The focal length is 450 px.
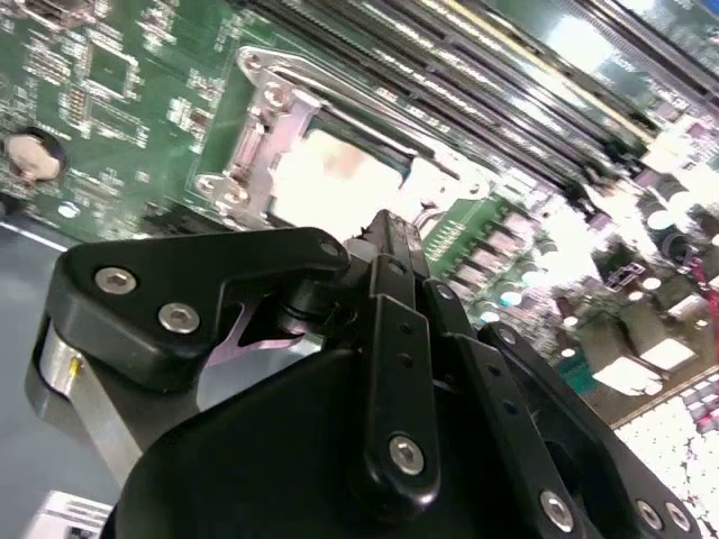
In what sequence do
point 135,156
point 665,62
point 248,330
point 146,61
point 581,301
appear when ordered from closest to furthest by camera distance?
1. point 248,330
2. point 665,62
3. point 146,61
4. point 135,156
5. point 581,301

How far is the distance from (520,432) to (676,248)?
13.9 centimetres

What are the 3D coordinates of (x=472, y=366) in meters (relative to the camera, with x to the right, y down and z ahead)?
(0.024, 0.021, 0.093)

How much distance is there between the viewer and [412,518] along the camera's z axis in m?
0.06

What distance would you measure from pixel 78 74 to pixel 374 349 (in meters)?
0.16

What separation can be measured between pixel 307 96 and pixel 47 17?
8.4 centimetres

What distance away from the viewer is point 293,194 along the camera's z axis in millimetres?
178

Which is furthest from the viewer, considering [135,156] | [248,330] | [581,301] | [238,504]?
[581,301]

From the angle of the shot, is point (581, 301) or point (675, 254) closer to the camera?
point (675, 254)

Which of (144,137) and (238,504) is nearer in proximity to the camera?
(238,504)

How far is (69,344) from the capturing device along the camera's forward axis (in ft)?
0.24

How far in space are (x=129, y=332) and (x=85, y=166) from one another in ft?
0.51

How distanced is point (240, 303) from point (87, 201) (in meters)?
0.15

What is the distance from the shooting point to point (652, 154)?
148 millimetres

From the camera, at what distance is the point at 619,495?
3.24 inches

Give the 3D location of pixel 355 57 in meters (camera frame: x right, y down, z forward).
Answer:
(-0.001, -0.070, 0.149)

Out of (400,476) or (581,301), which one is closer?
(400,476)

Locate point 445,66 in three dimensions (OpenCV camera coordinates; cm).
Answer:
(2.9, -6.7, 14.8)

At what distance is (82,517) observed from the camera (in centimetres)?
14.6

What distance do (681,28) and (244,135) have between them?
0.487 ft

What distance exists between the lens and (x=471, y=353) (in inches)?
3.84

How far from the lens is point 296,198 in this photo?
0.18 m

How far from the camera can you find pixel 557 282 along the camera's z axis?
0.667ft
